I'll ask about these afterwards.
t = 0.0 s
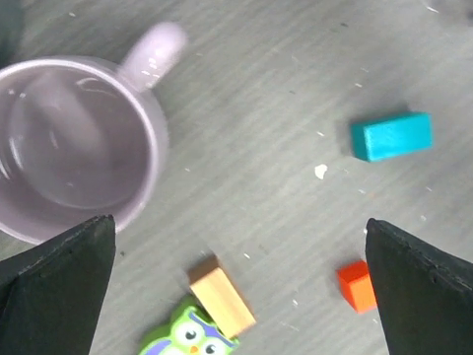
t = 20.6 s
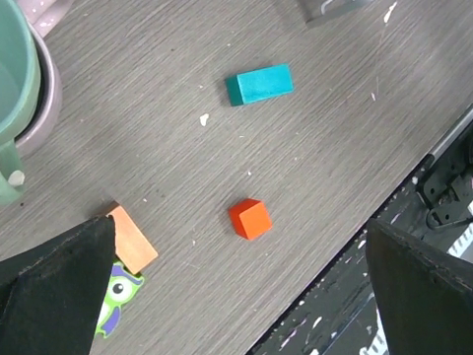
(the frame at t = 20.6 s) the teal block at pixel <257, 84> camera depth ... 0.350 metres
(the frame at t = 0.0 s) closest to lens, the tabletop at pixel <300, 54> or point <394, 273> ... point <394, 273>
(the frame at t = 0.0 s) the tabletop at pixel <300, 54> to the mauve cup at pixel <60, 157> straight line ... 0.176 metres
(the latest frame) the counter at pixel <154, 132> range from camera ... 0.345 metres
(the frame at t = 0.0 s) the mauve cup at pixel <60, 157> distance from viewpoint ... 0.281 metres
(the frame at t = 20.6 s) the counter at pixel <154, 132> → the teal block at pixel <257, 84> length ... 0.093 metres
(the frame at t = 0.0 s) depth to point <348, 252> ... 0.330 metres
